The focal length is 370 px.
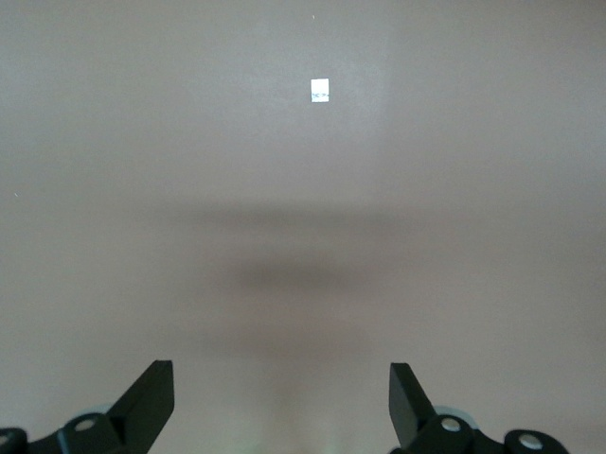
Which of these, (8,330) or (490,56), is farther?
(8,330)

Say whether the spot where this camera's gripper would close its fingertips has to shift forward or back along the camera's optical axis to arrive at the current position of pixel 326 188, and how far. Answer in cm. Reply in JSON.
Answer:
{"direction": "forward", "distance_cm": 38.2}

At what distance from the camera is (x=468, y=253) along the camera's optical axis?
572 mm

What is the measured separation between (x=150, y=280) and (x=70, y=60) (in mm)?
334

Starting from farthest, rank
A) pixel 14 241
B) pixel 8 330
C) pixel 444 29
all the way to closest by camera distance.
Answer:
pixel 8 330 → pixel 14 241 → pixel 444 29

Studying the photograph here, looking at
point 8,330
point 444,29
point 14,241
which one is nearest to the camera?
point 444,29

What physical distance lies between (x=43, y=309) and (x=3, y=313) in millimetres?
66

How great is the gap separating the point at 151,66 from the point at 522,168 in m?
0.551

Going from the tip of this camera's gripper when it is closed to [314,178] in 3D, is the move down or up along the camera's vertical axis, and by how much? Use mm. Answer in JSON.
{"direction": "up", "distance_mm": 140}

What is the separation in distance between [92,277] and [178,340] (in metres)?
0.171

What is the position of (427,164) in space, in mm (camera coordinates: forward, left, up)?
(537, -178, 98)

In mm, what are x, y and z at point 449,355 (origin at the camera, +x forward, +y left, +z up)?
(617, -242, -210)

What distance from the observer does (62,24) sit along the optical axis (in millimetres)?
491

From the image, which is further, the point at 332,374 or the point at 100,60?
the point at 332,374

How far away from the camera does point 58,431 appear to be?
0.102 metres

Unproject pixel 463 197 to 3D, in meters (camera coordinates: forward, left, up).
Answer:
(0.550, -0.237, 0.051)

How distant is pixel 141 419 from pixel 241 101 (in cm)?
46.5

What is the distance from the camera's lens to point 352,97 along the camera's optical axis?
514 millimetres

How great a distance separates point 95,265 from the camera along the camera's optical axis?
0.577 metres

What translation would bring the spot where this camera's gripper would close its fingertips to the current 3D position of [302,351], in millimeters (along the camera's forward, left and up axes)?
(451, -5, -140)

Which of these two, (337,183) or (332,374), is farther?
(332,374)

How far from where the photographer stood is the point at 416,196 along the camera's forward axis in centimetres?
55.0

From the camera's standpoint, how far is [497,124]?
52.3cm

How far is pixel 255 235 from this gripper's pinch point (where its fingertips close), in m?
0.410

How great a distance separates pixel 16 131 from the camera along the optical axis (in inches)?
20.69

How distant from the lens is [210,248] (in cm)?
57.0

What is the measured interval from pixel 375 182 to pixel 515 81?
0.237 m
